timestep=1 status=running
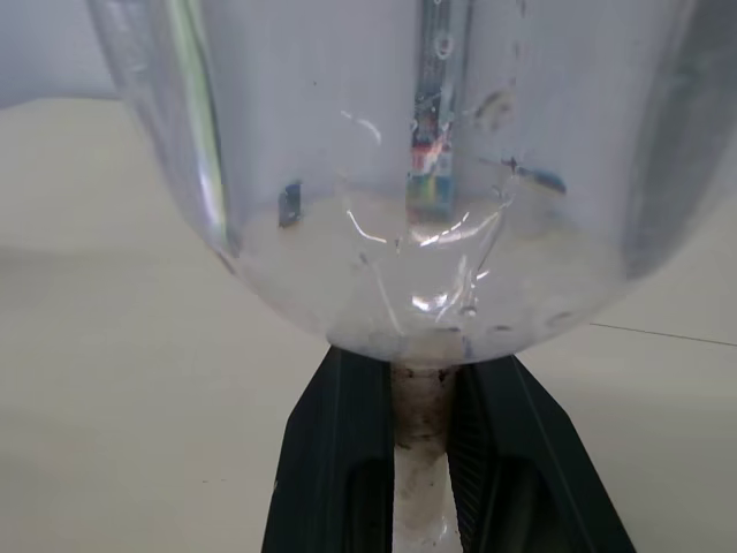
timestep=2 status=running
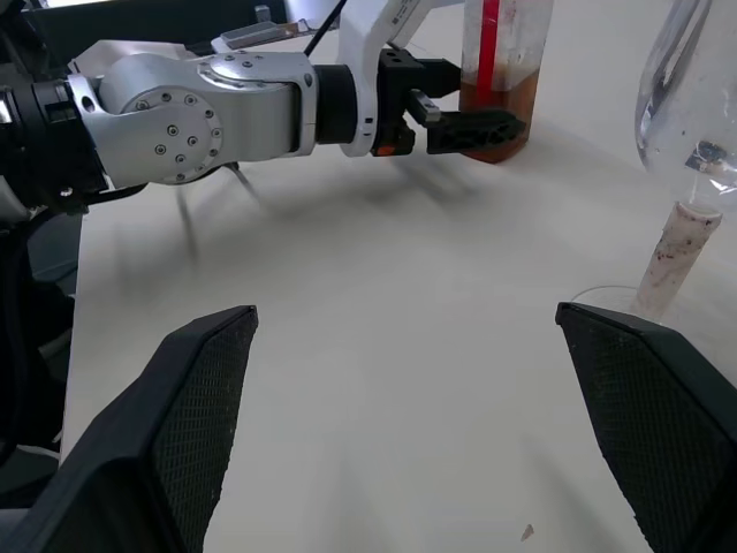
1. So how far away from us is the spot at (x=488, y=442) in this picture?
18.8 cm.
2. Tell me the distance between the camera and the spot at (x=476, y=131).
30.6 cm.
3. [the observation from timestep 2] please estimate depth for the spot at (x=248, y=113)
26.5 cm.
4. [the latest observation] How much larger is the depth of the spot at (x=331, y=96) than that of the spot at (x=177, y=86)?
4.5 cm.
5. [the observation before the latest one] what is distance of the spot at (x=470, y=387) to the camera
6.9 cm.
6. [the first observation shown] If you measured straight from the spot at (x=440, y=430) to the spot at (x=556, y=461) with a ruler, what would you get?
2.1 cm.
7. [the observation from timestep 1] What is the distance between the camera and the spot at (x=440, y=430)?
7.7 cm.
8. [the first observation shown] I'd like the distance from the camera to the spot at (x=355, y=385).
6.6 cm.
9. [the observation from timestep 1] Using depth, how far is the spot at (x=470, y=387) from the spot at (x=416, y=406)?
1.1 cm.
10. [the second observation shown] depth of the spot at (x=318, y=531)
16.8 cm.
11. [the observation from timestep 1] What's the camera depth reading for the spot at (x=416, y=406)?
7.4 cm.
